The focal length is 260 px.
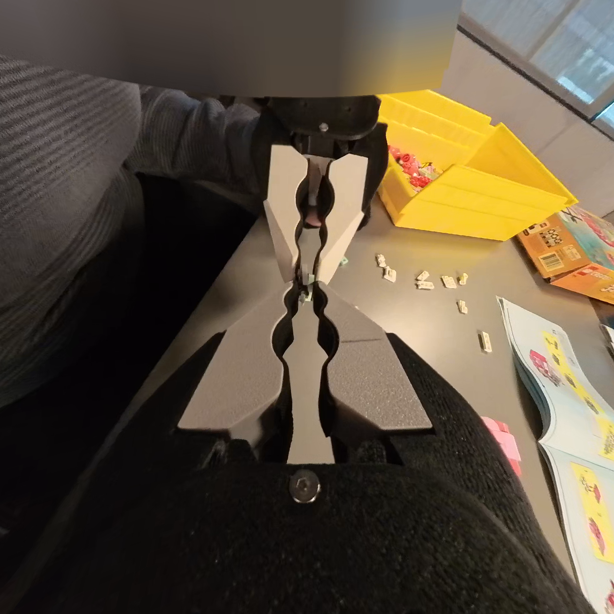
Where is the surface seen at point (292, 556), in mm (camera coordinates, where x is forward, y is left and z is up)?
(42, 2, -40)

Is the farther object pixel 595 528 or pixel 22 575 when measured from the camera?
pixel 595 528

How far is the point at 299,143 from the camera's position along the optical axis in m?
0.175

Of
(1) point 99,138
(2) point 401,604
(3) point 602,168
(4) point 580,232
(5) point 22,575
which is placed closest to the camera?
(2) point 401,604

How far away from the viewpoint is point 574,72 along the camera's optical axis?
2040 mm

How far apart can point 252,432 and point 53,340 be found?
8.49 inches

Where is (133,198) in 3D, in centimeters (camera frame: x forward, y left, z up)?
(26.0, 17.5, 10.9)

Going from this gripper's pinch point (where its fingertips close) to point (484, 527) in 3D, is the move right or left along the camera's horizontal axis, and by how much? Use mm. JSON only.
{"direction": "right", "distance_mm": 31}

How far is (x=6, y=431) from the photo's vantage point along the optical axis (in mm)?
201

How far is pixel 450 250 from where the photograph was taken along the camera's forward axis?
1.260ft

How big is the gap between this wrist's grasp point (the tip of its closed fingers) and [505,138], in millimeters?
561

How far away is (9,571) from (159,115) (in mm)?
431

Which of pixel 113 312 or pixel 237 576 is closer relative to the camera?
pixel 237 576

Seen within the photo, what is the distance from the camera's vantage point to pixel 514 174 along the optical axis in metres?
0.461

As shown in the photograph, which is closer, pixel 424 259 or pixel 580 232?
pixel 424 259

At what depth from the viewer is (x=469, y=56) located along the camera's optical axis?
2073 mm

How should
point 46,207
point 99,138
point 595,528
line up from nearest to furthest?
point 46,207, point 99,138, point 595,528

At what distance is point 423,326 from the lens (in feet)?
0.922

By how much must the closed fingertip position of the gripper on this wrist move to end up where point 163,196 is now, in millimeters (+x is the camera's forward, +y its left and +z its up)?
(157, 172, 119)

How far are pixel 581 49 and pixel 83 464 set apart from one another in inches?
139.11

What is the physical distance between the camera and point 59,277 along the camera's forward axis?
0.170 m

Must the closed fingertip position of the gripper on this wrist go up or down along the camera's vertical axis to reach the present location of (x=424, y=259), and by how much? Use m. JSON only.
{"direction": "up", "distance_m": 0.050}

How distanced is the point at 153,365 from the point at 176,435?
238 mm

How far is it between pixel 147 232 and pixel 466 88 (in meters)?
3.047

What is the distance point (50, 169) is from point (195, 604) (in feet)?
0.620

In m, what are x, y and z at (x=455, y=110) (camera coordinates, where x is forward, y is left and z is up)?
(0.430, -0.248, 0.328)

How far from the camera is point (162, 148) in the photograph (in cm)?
26.9
